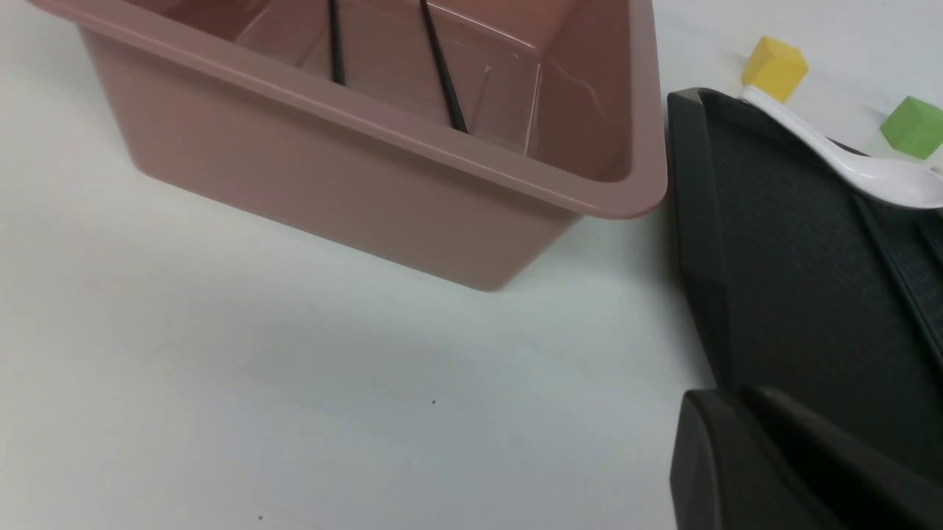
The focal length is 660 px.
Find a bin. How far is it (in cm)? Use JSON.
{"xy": [331, 177], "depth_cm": 23.6}
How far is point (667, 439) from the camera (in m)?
0.274
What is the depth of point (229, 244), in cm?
26.4
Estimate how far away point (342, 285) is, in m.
0.268
